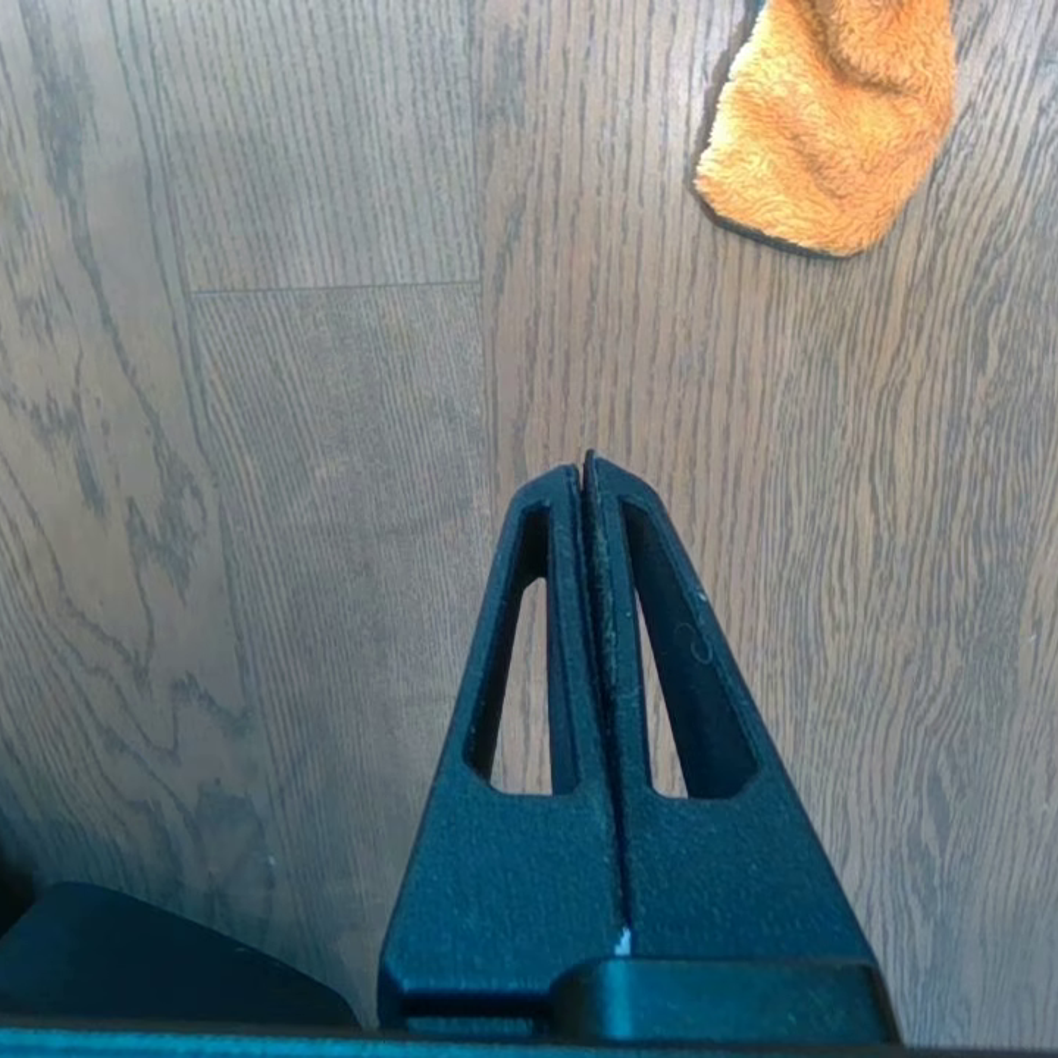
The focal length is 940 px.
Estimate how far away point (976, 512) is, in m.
0.43
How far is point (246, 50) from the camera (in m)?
0.37
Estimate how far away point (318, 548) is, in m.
0.45
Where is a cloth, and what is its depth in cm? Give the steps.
Location: (832, 119)
Edges: (728, 79), (939, 145)
Span in the image = √((939 - 728)² + (145 - 79)²) = 221 px
Real span ≈ 8.2 cm
Depth = focal length · real span / span in the image = 940 · 8.2 / 221 = 34.9 cm
